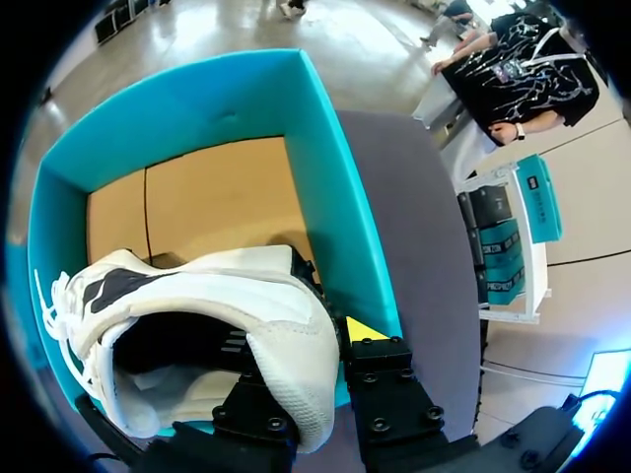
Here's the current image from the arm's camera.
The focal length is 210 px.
distance camera the shoebox wall located at column 247, row 99
Roughly is fine.
Answer:
around 18 centimeters
I need to know which is nearer the camera, pixel column 204, row 296 or pixel column 356, row 277.
Answer:
pixel column 204, row 296
Camera distance of pixel column 407, row 214? Roughly is fine.
Answer:
around 32 centimeters
the depth at pixel column 260, row 72? Roughly is fine.
Answer:
around 15 centimeters
How far away does pixel column 411, row 179 sit from the point where this was shot? Roughly is fine.
Answer:
around 33 centimeters
